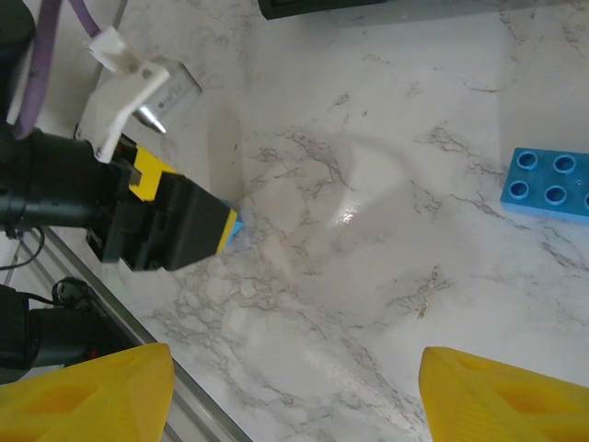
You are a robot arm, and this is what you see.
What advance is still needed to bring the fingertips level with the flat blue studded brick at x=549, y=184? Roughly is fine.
I'd say 11 cm.

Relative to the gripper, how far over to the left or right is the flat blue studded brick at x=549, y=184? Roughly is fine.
About 13 cm right, I think.

